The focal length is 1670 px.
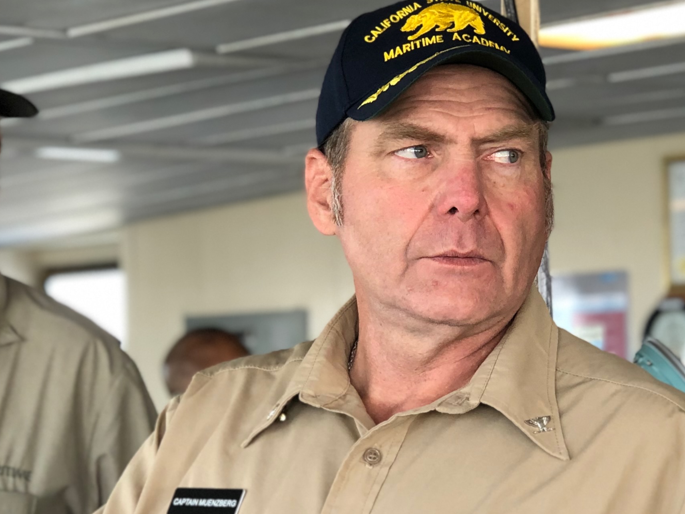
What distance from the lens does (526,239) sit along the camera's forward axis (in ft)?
5.45

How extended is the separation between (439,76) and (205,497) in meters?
0.48

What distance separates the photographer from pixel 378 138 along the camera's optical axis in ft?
5.53

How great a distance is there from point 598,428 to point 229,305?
6.83 m

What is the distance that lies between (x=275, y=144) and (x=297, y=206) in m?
1.69

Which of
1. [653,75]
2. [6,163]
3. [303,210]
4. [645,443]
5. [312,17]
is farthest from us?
[303,210]

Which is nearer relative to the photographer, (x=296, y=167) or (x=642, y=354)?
(x=642, y=354)

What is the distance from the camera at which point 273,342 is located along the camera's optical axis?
7.90 metres

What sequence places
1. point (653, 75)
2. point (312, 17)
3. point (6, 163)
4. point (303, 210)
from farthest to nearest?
point (303, 210), point (6, 163), point (653, 75), point (312, 17)

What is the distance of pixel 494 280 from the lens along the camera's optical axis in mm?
1634

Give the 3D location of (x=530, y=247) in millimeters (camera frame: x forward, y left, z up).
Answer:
(1666, -187, 9)

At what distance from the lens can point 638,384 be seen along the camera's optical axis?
5.09ft

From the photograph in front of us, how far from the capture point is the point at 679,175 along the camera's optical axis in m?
6.30

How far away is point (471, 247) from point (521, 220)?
0.07 metres

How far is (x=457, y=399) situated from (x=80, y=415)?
0.99 m

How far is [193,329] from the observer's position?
23.8 feet

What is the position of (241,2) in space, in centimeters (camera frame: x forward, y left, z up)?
(379, 22, 56)

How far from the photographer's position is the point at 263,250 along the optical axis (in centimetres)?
811

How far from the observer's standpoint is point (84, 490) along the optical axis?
2418mm

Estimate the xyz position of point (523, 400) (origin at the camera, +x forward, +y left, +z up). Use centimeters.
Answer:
(155, -17, -13)

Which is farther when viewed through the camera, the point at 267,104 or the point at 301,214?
the point at 301,214

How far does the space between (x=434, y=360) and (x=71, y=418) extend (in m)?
0.87
